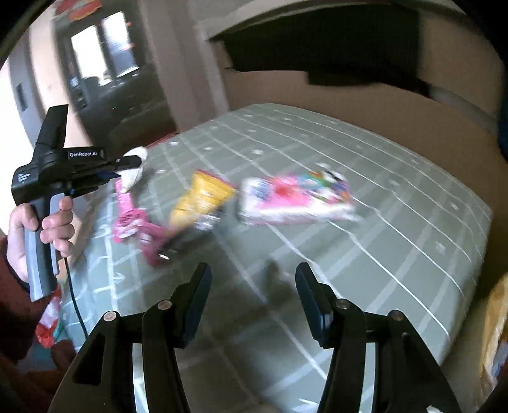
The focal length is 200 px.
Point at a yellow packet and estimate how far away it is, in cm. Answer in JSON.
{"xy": [209, 191], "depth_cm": 18.5}
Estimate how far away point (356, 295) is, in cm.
12.9
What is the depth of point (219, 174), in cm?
27.2
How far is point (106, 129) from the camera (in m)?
1.38
